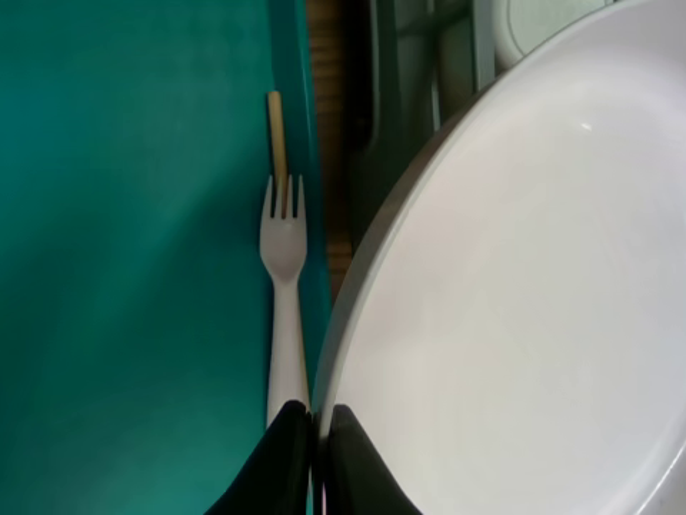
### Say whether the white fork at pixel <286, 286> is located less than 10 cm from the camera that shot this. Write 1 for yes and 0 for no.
0

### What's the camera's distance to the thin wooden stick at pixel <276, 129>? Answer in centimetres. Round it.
Maybe 25 cm.

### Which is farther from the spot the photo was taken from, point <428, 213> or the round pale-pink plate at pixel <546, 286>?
I'd go with the round pale-pink plate at pixel <546, 286>.

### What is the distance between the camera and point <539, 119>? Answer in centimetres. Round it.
Roughly 11 cm.

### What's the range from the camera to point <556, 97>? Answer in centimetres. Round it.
That's 11 cm.

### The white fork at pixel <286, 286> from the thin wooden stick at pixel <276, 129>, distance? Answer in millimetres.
Best guess: 85 mm.

